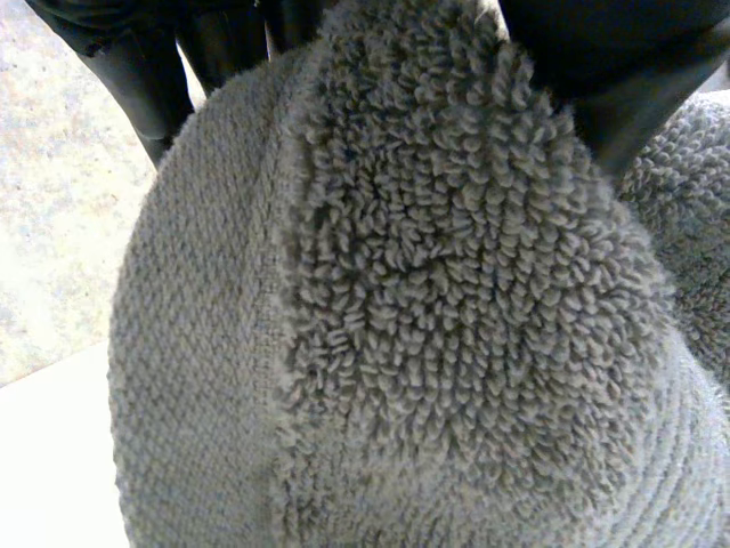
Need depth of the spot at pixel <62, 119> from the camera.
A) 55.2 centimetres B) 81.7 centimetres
A) 55.2 centimetres
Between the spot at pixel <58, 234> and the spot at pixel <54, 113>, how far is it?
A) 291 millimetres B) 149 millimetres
B) 149 millimetres
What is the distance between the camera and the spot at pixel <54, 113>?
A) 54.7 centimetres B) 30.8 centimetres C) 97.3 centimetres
A) 54.7 centimetres
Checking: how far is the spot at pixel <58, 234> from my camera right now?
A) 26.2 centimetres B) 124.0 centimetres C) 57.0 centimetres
C) 57.0 centimetres
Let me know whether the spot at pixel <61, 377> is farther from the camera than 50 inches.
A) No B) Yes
A) No
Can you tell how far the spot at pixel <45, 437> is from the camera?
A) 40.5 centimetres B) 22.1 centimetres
A) 40.5 centimetres
